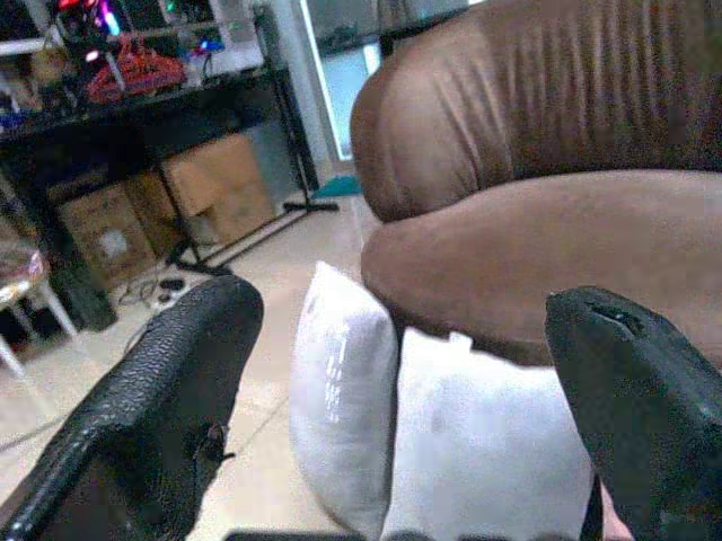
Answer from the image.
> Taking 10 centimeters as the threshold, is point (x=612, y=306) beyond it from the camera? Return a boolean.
False
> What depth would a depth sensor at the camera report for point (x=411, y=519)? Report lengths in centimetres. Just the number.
56.3
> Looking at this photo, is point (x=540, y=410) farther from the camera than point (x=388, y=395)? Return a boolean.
False
